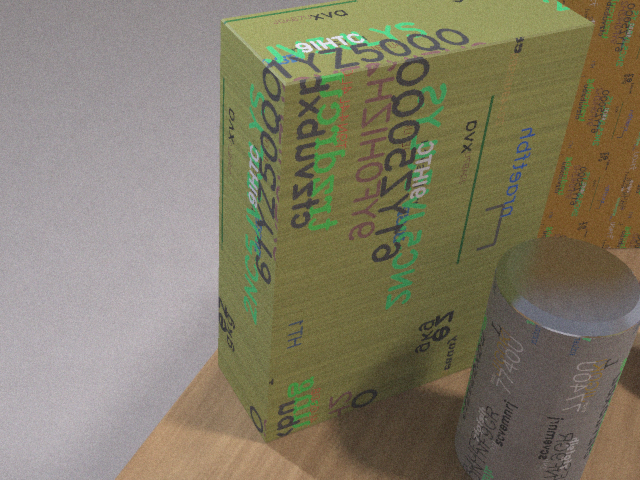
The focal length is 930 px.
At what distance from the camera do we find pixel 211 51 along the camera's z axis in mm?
2380

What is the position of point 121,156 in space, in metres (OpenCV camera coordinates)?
(-0.420, -0.177, 1.975)

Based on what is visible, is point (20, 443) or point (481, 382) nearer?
point (481, 382)

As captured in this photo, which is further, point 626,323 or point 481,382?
point 481,382

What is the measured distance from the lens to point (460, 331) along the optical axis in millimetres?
506

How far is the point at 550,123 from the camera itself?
1.445ft

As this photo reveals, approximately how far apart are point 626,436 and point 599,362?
0.409ft

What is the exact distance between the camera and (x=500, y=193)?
45.3 centimetres

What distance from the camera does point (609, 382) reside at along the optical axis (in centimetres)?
41.2

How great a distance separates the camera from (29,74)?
2.221 m

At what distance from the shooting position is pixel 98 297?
1.626 metres

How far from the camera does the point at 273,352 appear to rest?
439 mm

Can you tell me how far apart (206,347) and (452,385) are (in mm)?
1065

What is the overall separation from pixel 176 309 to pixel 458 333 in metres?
1.158

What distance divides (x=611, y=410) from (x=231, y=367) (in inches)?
8.27

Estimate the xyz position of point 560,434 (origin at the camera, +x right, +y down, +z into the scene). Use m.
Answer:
(0.109, 0.088, 0.424)

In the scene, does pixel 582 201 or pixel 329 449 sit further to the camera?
pixel 582 201

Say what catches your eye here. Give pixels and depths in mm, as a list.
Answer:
- box (378, 189): 409 mm
